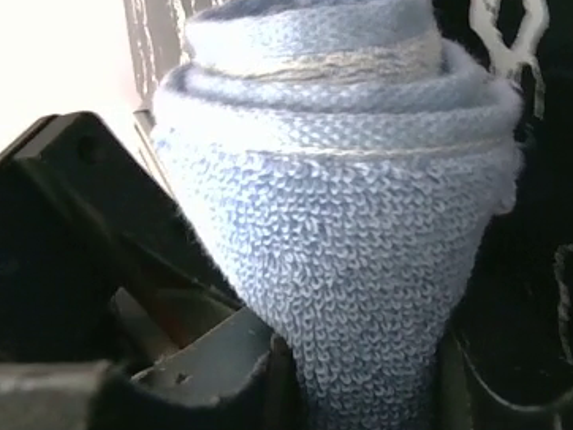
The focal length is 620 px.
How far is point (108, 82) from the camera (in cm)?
64.6
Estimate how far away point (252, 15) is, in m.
0.10
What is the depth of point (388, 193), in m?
0.09
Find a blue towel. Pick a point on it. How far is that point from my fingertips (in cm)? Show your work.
Where the fingertips would meet: at (367, 263), depth ≈ 14.9 cm
Blue towel: at (334, 144), depth ≈ 8.5 cm
Ahead = object depth - fingertip depth = 8.5 - 14.9 = -6.4 cm
Right of the fingertips ≈ -0.4 cm
Down from the fingertips ≈ -2.4 cm
Straight-line distance = √(ahead² + right² + down²) = √((-6.4)² + (-0.4)² + (-2.4)²) = 6.8 cm
